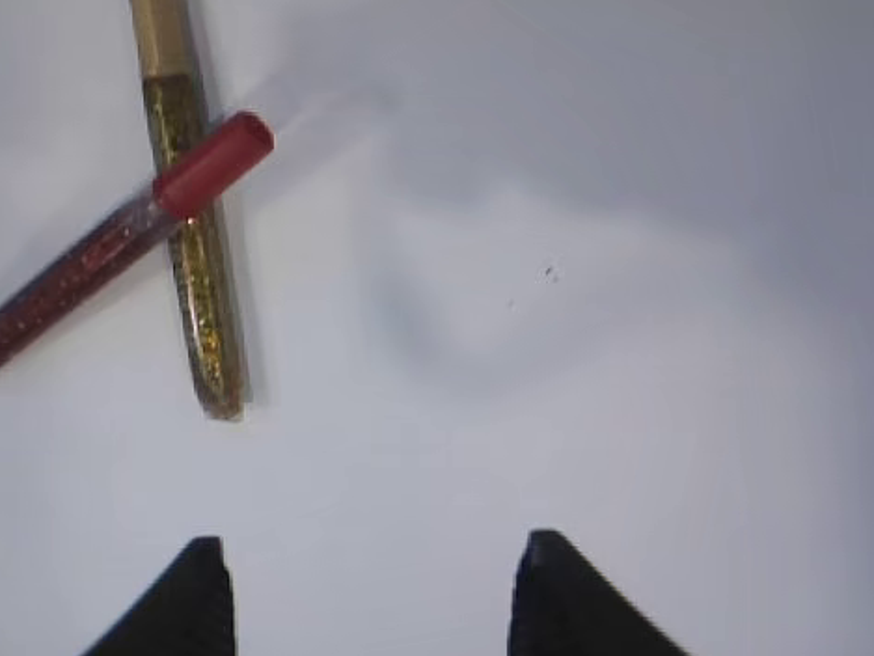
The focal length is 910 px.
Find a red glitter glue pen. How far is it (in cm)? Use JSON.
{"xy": [241, 142], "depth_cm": 22.3}
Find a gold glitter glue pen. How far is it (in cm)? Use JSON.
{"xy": [174, 99], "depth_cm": 24.6}
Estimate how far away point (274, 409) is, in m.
0.27
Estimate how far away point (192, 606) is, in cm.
9.7
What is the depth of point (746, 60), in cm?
21.9
